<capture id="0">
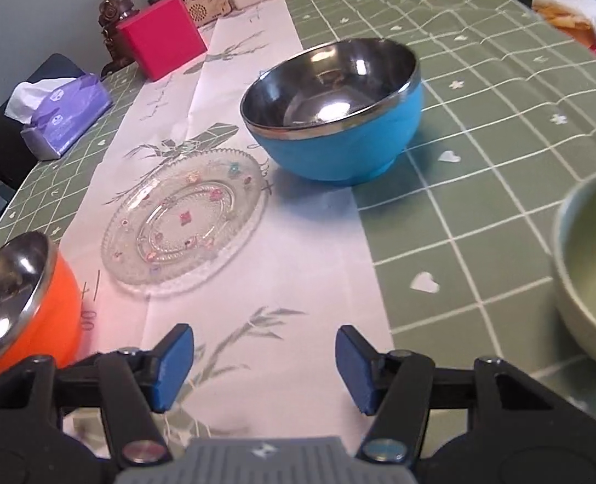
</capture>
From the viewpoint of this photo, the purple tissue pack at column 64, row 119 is 0.585 metres away.
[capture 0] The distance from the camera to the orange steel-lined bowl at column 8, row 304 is 0.268 metres.
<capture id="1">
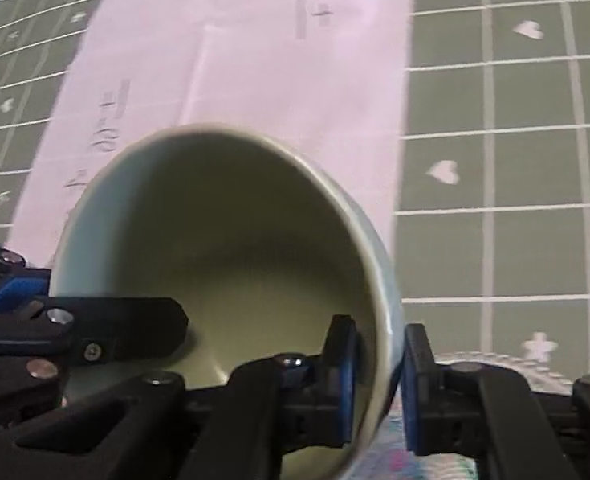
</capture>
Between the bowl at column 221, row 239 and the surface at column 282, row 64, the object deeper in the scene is the surface at column 282, row 64.
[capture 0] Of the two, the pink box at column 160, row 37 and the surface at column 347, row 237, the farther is the pink box at column 160, row 37.
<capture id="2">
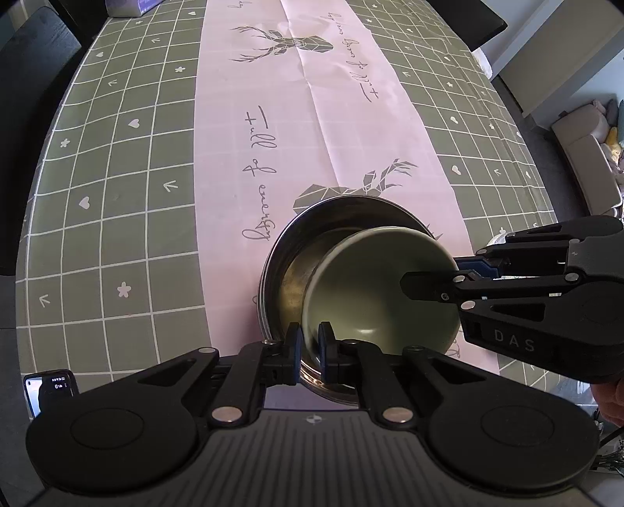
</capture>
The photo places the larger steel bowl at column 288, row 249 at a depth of 0.172 metres.
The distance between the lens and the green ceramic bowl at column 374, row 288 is 0.182 metres.
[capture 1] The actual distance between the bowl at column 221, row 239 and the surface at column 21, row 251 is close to 0.316 metres.
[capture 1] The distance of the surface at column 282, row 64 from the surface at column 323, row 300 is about 0.269 metres.
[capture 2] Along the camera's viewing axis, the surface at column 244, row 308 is 0.244 metres out.
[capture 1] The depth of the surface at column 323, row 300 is 0.157 metres.
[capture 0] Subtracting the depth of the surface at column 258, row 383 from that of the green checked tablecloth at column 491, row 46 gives 0.154 metres.
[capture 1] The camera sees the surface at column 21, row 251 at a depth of 0.420 metres.
